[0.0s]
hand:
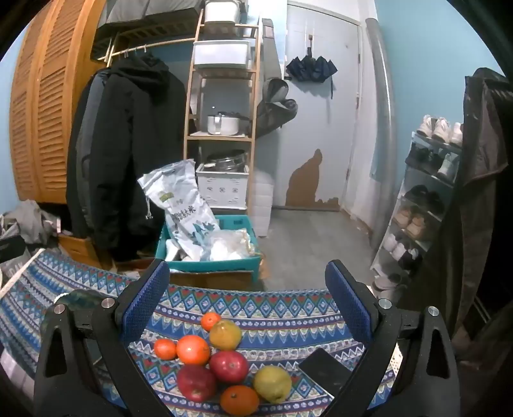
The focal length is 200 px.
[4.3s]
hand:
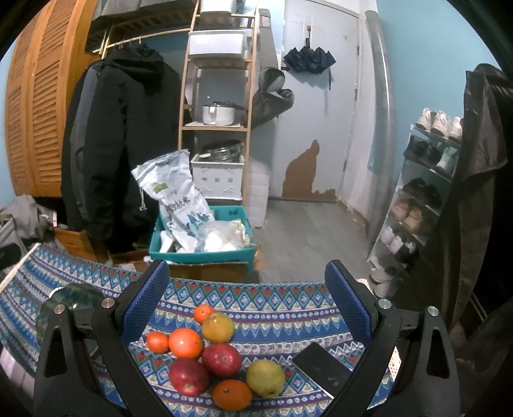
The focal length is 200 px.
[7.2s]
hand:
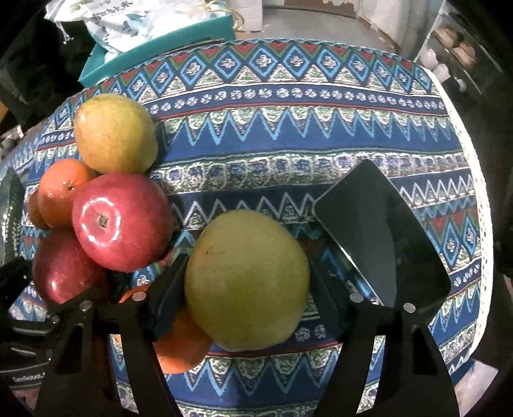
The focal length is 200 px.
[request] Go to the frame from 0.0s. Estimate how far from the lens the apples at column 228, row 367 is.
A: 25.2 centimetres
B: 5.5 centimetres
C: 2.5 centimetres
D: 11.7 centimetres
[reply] A
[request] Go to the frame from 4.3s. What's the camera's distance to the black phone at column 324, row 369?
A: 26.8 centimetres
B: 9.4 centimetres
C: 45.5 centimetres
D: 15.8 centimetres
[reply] A
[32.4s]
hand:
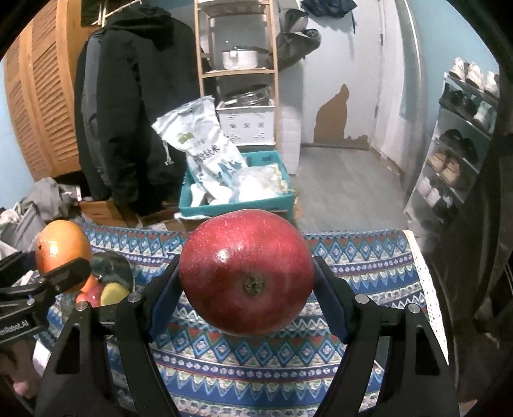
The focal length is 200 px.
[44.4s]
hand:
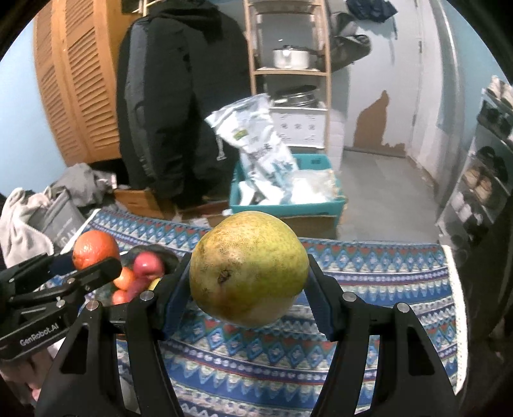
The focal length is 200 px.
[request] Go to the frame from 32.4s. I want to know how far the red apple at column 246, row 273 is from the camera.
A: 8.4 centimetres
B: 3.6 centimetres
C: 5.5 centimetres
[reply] A
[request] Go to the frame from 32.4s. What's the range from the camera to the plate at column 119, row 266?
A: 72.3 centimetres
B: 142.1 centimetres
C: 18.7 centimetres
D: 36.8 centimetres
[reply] D
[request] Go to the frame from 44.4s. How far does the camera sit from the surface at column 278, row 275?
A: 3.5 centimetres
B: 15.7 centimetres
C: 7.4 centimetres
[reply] C
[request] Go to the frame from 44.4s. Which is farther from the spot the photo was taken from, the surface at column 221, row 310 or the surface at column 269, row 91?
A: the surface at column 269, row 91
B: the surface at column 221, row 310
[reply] A
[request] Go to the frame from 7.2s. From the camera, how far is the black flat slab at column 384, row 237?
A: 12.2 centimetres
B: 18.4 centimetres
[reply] A
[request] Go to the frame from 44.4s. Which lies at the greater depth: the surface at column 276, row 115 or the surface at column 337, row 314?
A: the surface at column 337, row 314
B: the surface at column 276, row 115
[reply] B
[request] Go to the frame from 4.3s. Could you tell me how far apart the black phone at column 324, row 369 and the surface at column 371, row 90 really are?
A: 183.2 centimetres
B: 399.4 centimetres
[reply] A
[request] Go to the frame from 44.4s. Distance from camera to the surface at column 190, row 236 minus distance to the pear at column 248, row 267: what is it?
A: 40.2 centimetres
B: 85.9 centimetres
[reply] A
